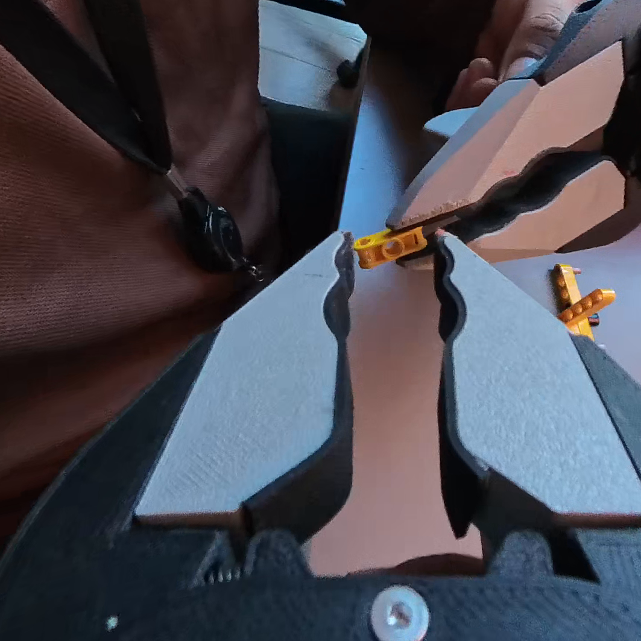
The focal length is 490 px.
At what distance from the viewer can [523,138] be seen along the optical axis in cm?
14.1

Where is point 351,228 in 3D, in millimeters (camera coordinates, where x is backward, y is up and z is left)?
(-255, 50, -19)

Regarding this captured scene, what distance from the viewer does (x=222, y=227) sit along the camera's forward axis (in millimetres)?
240

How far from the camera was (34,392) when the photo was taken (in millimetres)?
192

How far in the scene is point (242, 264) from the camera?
0.851 feet

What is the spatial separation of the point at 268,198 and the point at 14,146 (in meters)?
0.175

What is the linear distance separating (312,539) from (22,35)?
7.40 inches

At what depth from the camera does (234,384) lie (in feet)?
0.287

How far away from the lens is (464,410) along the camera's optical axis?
0.077 meters

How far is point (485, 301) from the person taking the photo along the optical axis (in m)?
0.100

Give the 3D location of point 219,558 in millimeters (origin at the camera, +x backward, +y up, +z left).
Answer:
(-66, -29, 12)

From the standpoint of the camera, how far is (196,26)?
0.221m

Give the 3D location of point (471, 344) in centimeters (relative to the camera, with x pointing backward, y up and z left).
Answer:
(-8.9, -0.4, -2.9)

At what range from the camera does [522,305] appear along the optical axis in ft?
0.320
